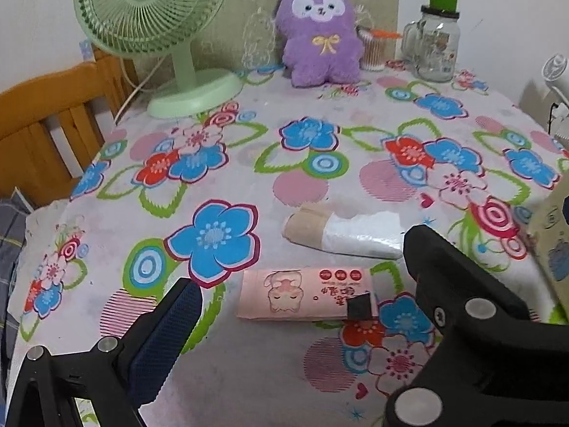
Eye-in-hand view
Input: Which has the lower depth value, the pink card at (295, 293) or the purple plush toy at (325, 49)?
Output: the pink card
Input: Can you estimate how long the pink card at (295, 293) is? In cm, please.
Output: 9.2 cm
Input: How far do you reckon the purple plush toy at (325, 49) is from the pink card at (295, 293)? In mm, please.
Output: 385 mm
